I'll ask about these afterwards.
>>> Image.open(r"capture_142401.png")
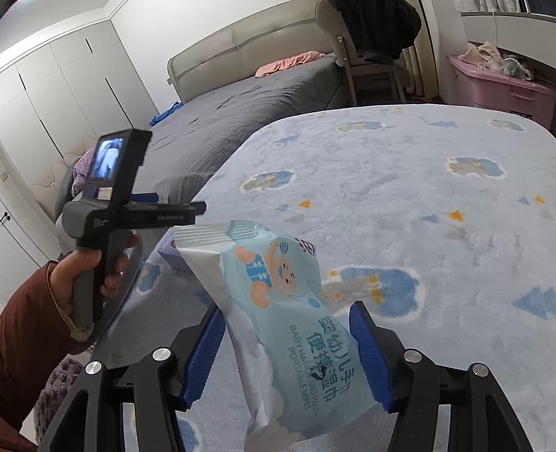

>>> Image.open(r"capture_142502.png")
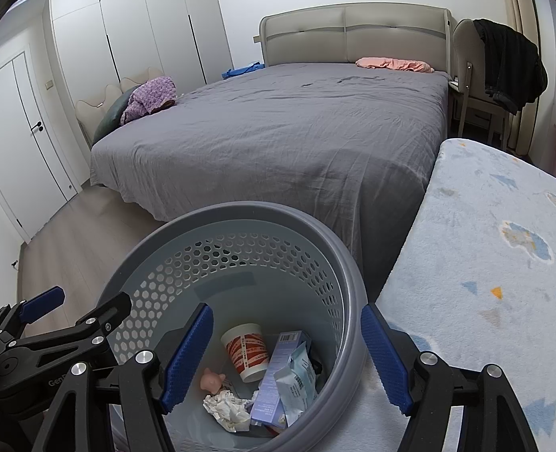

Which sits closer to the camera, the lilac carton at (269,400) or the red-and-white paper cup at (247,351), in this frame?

lilac carton

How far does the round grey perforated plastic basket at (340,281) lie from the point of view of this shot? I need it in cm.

17.1

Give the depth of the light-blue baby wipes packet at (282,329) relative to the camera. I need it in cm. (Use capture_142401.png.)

9.0

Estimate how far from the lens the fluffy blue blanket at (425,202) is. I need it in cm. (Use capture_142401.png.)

22.7

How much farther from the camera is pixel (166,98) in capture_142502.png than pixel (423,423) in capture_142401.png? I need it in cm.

115.2

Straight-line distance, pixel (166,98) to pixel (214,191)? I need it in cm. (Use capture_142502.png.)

113.0

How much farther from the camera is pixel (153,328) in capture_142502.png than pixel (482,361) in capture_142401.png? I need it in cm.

16.2

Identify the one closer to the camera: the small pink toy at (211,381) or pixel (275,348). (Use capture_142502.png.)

small pink toy at (211,381)

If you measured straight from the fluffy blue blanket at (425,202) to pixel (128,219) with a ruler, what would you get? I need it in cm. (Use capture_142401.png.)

30.2

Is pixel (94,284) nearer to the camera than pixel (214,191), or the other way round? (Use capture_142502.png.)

pixel (214,191)

